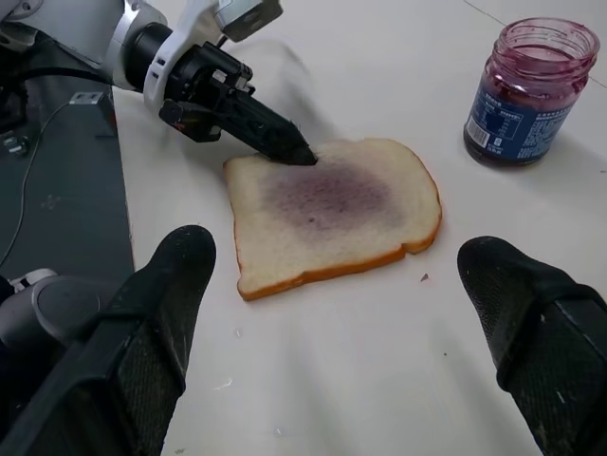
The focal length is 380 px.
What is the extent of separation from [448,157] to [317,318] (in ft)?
0.512

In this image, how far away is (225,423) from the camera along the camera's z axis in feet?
0.610

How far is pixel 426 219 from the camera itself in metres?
0.231

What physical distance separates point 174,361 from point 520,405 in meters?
0.072

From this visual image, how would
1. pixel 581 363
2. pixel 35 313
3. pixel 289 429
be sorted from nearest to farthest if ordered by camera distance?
pixel 581 363, pixel 289 429, pixel 35 313

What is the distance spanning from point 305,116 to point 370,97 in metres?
0.059

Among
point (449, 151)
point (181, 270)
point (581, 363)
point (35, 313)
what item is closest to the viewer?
point (581, 363)

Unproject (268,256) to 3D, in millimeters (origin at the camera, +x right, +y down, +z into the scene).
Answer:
(-18, 16, 225)

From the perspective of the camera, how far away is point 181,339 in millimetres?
80

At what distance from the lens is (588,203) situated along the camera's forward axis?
0.239 meters

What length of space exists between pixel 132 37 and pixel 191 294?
0.220 m

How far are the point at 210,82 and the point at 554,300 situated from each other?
0.750 feet

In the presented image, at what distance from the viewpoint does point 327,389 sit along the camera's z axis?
191 millimetres

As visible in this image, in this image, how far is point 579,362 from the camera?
6.1 centimetres

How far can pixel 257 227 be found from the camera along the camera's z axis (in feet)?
0.780

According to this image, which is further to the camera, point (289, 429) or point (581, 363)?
point (289, 429)

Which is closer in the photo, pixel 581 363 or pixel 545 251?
pixel 581 363

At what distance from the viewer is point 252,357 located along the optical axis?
20.3 centimetres

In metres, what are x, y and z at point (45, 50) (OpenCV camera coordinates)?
(-0.183, -0.129, 0.266)

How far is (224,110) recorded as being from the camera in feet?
0.796

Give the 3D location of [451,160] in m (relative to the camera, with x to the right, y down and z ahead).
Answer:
(0.112, -0.050, 0.272)

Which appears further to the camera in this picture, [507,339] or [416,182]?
[416,182]

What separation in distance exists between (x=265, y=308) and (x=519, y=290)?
6.32 inches
